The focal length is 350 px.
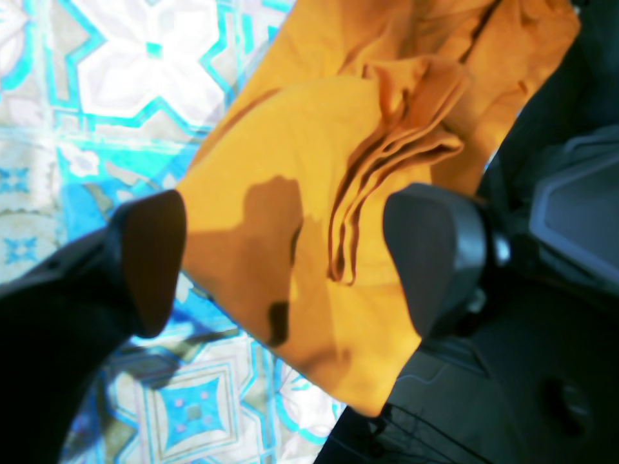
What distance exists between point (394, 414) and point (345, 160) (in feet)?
4.28

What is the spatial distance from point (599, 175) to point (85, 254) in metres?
1.24

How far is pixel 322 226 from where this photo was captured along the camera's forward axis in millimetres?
199

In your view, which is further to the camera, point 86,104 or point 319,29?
point 319,29

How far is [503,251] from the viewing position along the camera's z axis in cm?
6.8

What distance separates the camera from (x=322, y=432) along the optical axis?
0.22m

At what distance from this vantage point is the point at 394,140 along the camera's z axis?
19.9 cm

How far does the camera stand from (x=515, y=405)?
0.229 feet

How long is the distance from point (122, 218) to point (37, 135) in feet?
0.38

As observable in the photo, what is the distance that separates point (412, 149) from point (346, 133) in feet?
0.12

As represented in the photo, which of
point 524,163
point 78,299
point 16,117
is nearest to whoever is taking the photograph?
point 78,299

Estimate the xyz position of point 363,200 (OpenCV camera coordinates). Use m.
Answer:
(0.031, -0.018, 0.203)

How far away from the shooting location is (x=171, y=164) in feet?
0.58

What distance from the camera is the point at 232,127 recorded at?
0.515ft

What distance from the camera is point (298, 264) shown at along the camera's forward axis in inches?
7.39

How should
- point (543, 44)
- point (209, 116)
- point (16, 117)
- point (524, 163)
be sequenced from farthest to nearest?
point (524, 163) > point (543, 44) > point (209, 116) > point (16, 117)

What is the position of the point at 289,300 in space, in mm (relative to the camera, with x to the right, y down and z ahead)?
(-11, 36, 183)

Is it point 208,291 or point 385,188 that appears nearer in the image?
point 208,291

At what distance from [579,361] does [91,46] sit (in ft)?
0.67

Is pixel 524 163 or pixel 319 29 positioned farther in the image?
pixel 524 163

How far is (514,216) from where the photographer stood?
4.651ft

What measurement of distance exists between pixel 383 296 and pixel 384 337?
2.6 cm

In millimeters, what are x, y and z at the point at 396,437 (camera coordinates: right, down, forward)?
(299, 711, 1199)
